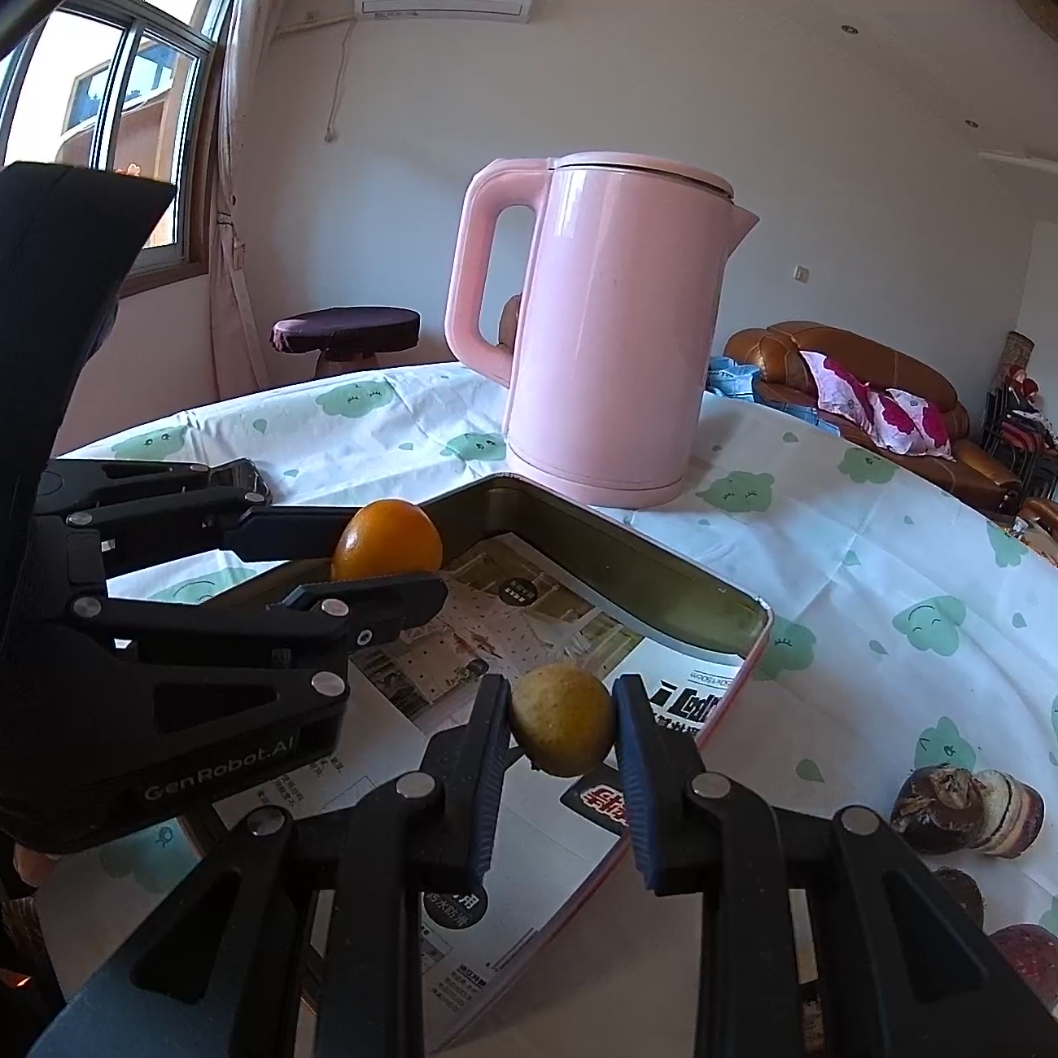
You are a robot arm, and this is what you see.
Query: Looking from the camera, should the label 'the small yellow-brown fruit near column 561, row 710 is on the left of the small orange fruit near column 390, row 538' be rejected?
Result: yes
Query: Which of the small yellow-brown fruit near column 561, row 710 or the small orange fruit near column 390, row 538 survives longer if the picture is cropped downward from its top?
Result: the small yellow-brown fruit
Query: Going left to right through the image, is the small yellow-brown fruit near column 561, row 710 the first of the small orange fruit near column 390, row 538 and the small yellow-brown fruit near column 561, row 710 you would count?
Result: no
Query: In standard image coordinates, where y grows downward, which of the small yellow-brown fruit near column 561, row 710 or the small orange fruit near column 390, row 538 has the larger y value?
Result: the small yellow-brown fruit
